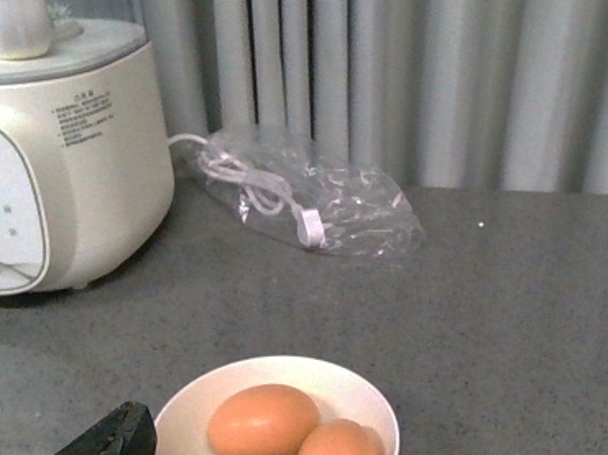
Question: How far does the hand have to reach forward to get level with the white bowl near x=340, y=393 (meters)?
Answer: 0.201

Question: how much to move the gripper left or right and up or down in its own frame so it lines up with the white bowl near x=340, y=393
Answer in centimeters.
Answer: left 1.6; down 16.3

